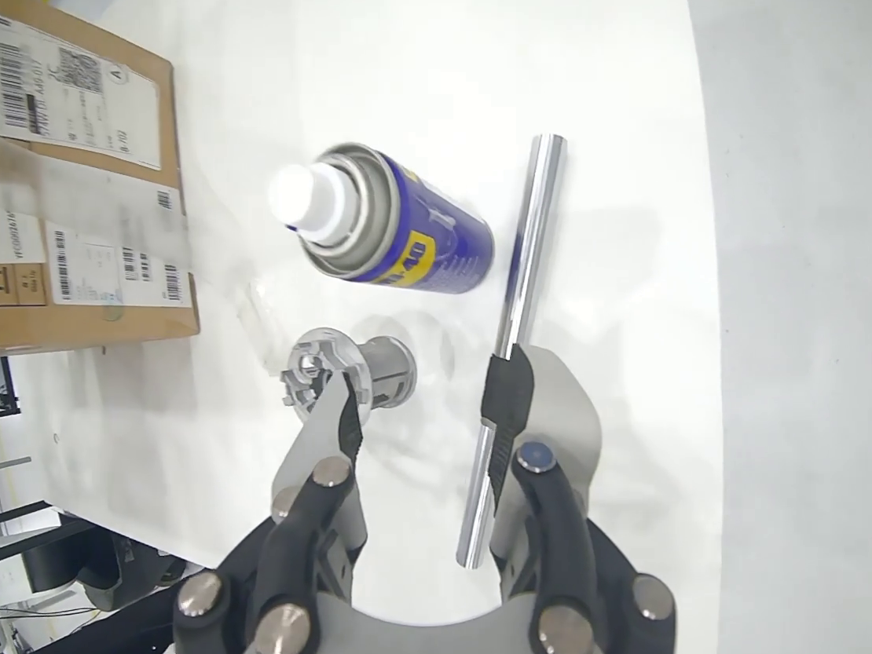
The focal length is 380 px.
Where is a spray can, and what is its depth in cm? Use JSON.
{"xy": [368, 221], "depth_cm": 11.8}
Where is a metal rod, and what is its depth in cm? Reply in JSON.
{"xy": [549, 146], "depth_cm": 17.5}
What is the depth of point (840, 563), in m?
0.60
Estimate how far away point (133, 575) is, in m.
1.38
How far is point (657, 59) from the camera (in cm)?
15.6
